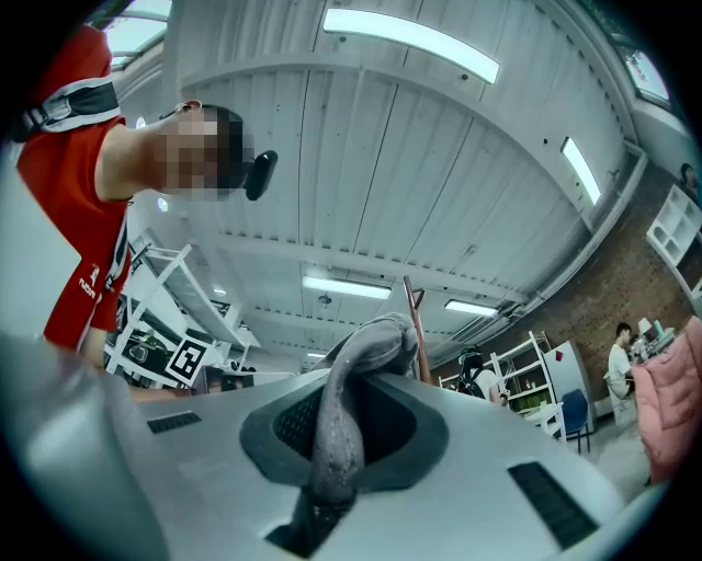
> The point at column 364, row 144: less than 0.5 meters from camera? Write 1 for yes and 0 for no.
0
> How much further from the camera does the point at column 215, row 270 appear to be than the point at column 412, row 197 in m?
0.57 meters
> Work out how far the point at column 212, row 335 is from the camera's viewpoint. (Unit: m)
2.02 meters
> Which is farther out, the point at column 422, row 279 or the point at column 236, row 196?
the point at column 422, row 279
